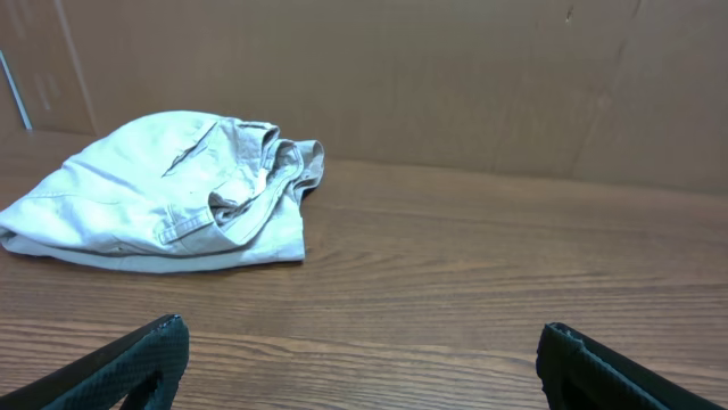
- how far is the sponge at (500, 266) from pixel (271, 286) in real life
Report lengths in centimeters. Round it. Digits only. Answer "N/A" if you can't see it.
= N/A
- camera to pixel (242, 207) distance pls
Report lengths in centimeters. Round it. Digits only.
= 41
